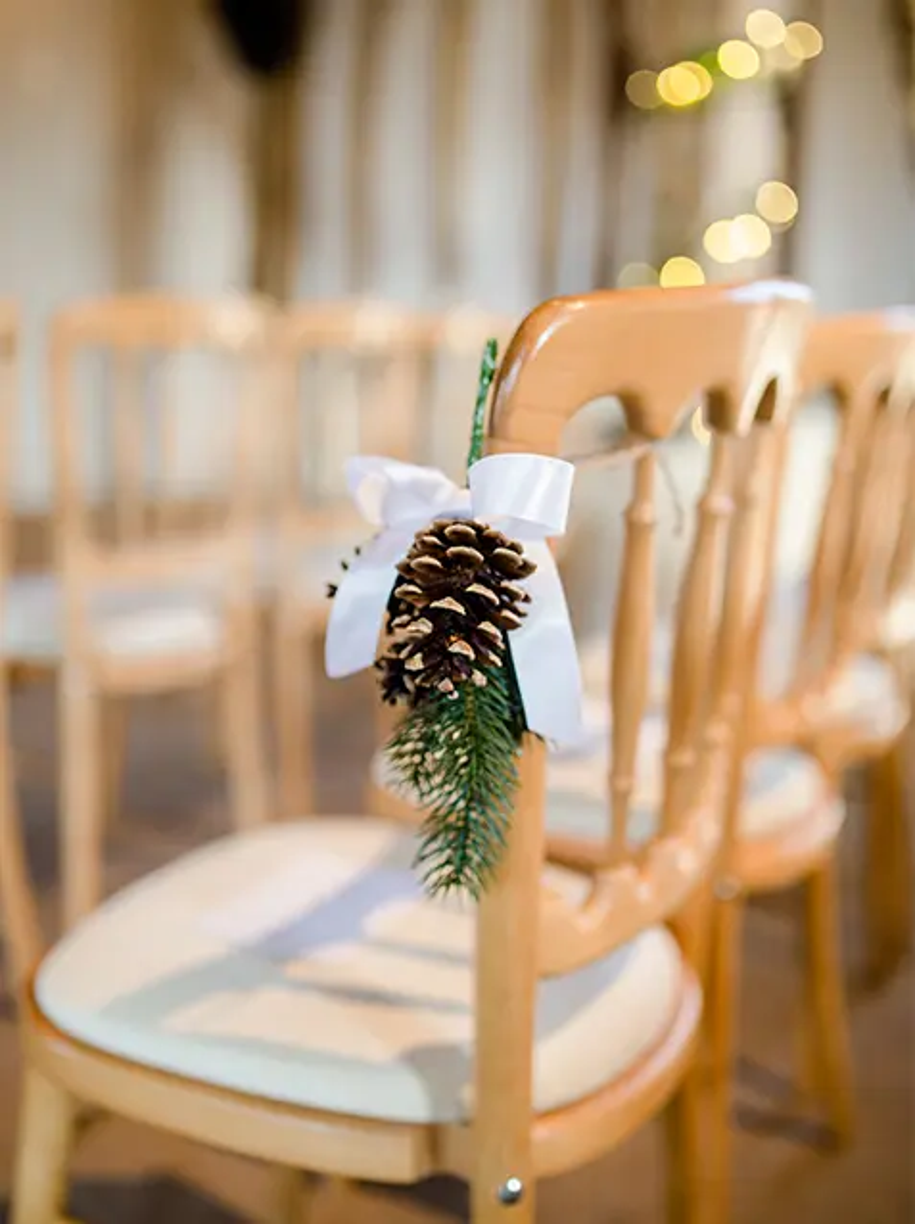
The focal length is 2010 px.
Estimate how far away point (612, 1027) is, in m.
1.159
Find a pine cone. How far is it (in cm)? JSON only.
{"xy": [451, 609], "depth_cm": 89.7}
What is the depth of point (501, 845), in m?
0.977
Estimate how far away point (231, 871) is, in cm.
131.8
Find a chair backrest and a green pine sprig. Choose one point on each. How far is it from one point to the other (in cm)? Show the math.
Chair backrest: at (706, 628), depth ≈ 113.9 cm
Green pine sprig: at (465, 751), depth ≈ 93.1 cm
Offset across the image ≈ 14.9 cm
Depth offset = 113.9 − 93.1 = 20.8 cm
Total distance = √(offset across the image² + depth offset²) = √(14.9² + 20.8²) = 25.6 cm
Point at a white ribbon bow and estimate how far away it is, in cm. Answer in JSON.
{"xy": [486, 501], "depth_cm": 91.0}
